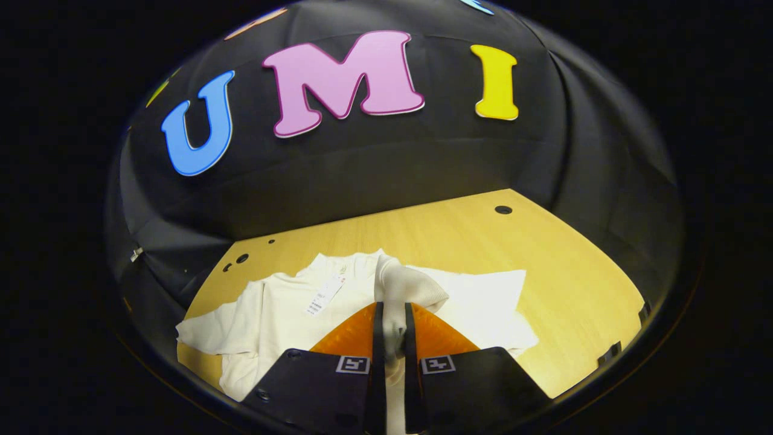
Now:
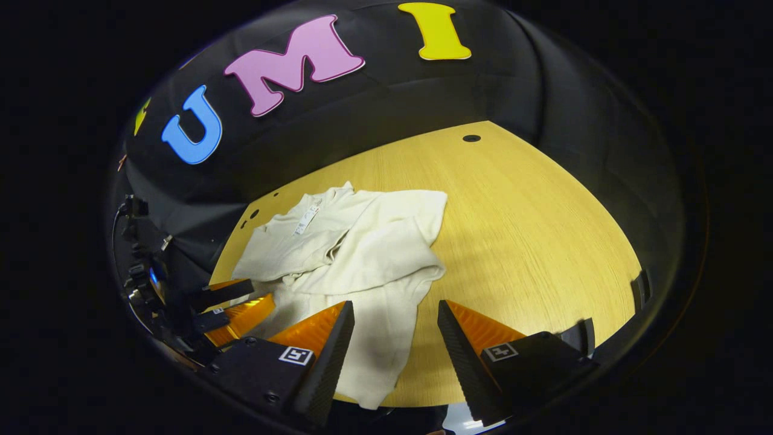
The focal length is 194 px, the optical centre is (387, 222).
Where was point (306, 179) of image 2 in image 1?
[314, 232]
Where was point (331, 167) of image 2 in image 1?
[346, 221]
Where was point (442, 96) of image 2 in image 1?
[480, 161]
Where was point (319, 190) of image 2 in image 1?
[338, 252]
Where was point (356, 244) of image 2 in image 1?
hidden
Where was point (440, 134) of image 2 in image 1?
[469, 202]
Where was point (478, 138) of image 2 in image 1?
[510, 209]
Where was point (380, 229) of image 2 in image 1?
[456, 319]
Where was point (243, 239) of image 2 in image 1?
[230, 288]
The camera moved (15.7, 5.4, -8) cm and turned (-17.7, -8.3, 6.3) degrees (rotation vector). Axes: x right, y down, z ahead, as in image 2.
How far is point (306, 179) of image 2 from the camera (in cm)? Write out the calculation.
In image 1: (314, 232)
Lens distortion: too large to triangulate
Depth by eye ≈ 69.9 cm
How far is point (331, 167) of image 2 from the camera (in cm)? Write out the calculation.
In image 1: (346, 221)
Lens distortion: too large to triangulate
Depth by eye ≈ 68.9 cm
